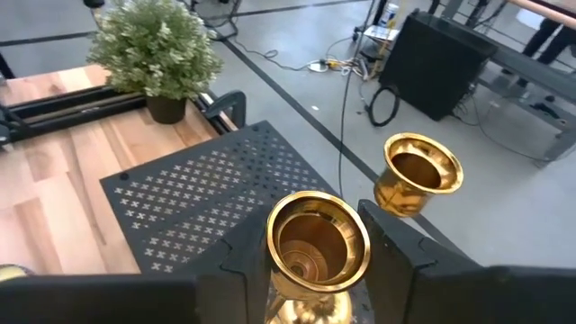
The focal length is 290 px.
What is the distance between the spot at column 422, row 132 and the shiny gold candlestick seen at column 317, row 242, measured point to point, in feet?
Answer: The distance is about 7.4 feet.
How far is the spot at column 348, row 114 located from the spot at column 344, row 132, in feet?
Answer: Close to 0.7 feet.
How much distance separates the camera from the shiny gold candlestick seen at column 317, row 242, in feet?
Answer: Roughly 0.3 feet.
Tell me how far into the scene the spot at column 442, row 37 sits, measured from the camera. Answer in feet.
Answer: That's 6.3 feet.
Distance from camera: which is greater, the spot at column 422, row 132 or the spot at column 406, row 170?
Answer: The spot at column 422, row 132 is the more distant one.
